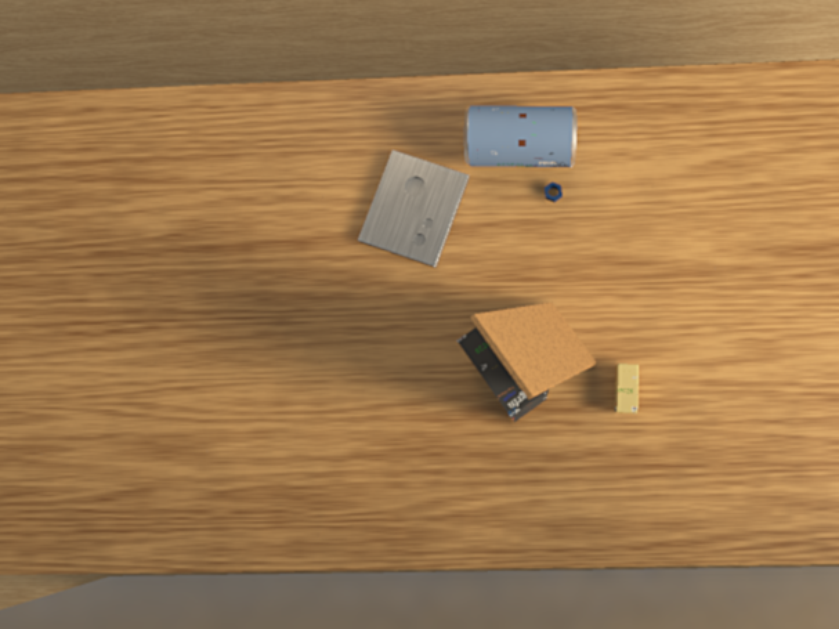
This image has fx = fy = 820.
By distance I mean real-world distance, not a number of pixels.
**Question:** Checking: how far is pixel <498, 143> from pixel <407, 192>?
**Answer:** 12 cm

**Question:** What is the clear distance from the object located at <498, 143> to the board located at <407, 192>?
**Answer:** 1 cm

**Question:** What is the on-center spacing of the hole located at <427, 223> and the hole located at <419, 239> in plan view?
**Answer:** 2 cm

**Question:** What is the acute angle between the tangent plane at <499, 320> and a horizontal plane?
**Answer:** 69°

